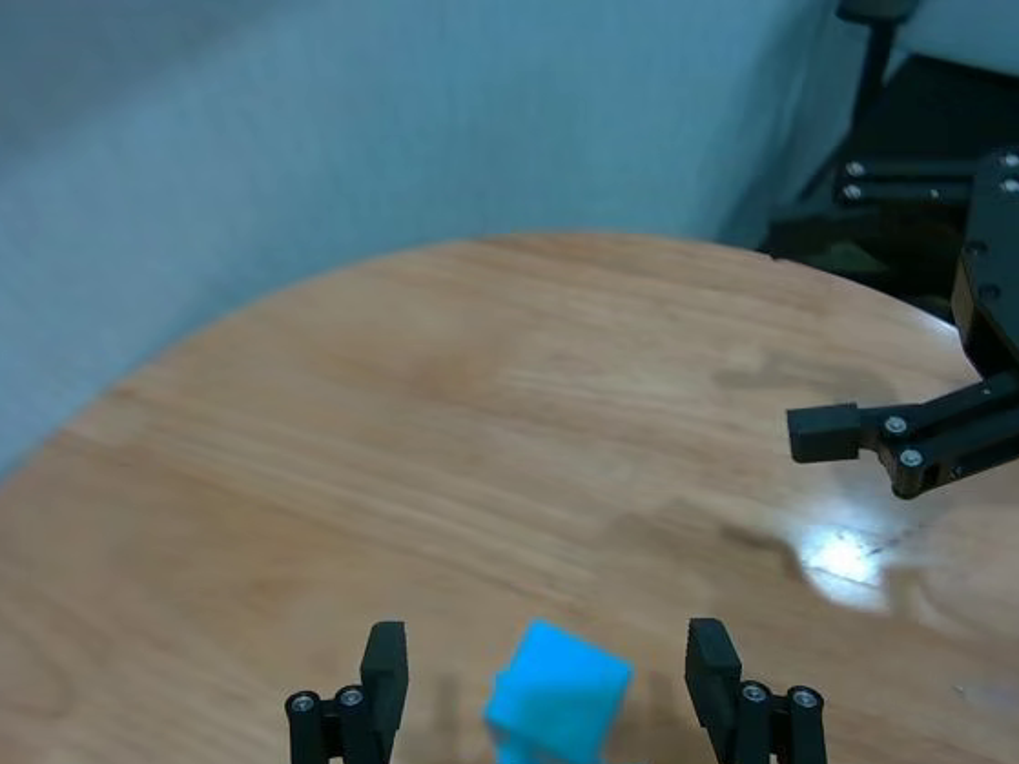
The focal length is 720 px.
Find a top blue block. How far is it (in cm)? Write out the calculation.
Location: (560, 690)
Endpoints: (493, 687), (611, 725)
Span in pixels = sqrt((611 - 493)^2 + (725 - 687)^2) = 124 px
Physical span: about 3.1 cm
Distance from the camera = focal length * physical span / span in pixels = 720 * 3.1 / 124 = 18.0 cm
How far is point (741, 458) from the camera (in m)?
0.323
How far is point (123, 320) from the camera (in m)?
0.366
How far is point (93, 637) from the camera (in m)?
0.299
